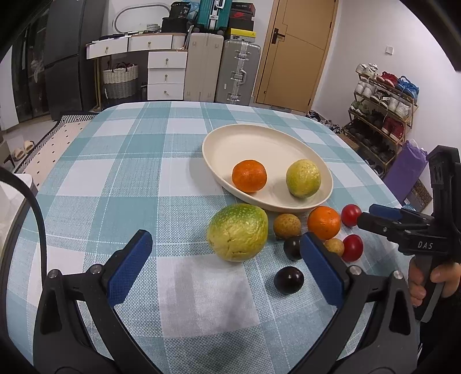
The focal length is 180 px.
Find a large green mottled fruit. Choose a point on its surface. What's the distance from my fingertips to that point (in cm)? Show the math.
Where the fingertips would meet: pixel (225, 226), depth ≈ 13.1 cm
Large green mottled fruit: pixel (237, 230), depth ≈ 12.7 cm
Forward = object depth - fingertip depth = 12.7 - 13.1 = -0.4 cm
Right of the fingertips ≈ 0.9 cm
Down from the fingertips ≈ 0.2 cm
Distance = √(forward² + right² + down²) = √((-0.4)² + 0.9² + 0.2²) = 1.0 cm
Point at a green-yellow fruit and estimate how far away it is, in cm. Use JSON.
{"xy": [303, 174], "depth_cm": 19.6}
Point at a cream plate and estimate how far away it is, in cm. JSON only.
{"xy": [229, 144], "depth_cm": 28.8}
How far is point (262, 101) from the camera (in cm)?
219.0
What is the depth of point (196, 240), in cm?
16.2
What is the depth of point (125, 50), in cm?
103.3
